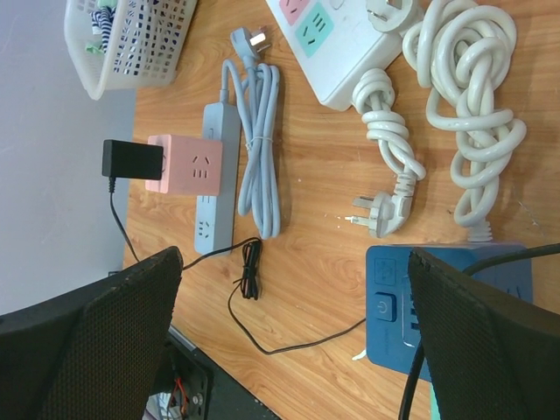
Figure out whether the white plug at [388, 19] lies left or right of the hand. It's right for the white plug at [388, 19].
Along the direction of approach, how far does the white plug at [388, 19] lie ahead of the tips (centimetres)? 17 centimetres from the fingertips.
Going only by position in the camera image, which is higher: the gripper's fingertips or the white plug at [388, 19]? The white plug at [388, 19] is higher in the camera image.
